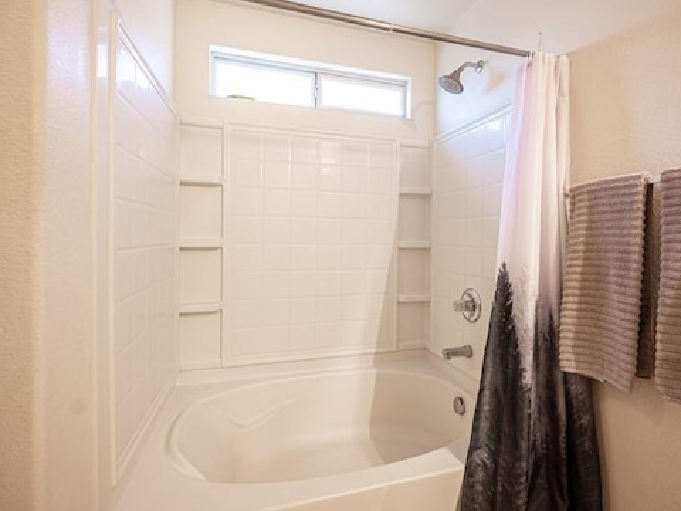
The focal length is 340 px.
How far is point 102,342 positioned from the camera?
0.94 metres

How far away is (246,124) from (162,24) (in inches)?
20.2

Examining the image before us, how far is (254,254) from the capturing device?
1.87 metres

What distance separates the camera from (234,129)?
5.85 ft

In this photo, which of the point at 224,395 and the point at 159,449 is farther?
the point at 224,395

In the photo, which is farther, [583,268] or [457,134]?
[457,134]

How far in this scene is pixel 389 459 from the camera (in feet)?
5.89

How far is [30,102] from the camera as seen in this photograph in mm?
643

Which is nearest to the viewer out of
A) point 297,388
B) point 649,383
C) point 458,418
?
point 649,383

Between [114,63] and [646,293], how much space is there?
1.58m

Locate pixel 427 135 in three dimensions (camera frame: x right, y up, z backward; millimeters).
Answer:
(562, 761, -2020)

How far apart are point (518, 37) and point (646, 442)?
1.55m

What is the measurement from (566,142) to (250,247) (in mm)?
1524

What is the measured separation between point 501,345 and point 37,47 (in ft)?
4.46

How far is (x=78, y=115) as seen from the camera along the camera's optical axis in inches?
31.3

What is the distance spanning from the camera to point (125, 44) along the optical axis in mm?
1036

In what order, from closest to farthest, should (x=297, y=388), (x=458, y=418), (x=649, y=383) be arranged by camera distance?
(x=649, y=383)
(x=458, y=418)
(x=297, y=388)

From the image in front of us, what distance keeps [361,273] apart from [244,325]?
27.4 inches

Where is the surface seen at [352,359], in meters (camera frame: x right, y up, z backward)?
(0.09, -0.60, -2.02)

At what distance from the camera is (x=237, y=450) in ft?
5.60

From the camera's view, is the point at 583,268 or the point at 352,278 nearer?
the point at 583,268

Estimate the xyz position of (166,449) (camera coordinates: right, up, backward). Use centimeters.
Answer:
(-60, -68, -131)

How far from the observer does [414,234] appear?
2042mm
